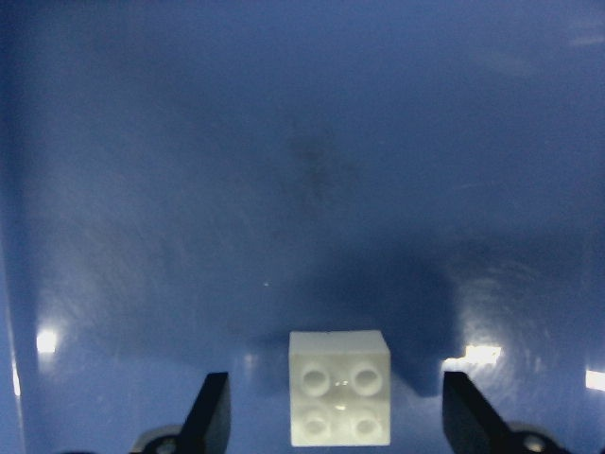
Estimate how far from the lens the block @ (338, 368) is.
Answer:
Relative to the camera, the block @ (338, 368) sits at a depth of 0.14 m.
